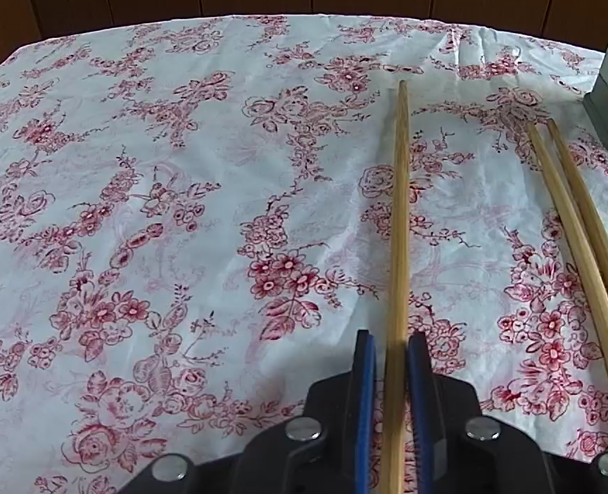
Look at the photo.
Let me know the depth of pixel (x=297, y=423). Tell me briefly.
The depth of pixel (x=297, y=423) is 82mm.

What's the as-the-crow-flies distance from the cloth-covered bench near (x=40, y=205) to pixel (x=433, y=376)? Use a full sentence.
In the real scene, the cloth-covered bench near (x=40, y=205) and pixel (x=433, y=376) are separated by 193mm, point to point.

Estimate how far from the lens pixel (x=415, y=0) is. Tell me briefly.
Pixel (x=415, y=0) sits 1165mm from the camera.

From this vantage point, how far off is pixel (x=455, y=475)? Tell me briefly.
The camera sees pixel (x=455, y=475) at a depth of 68mm.

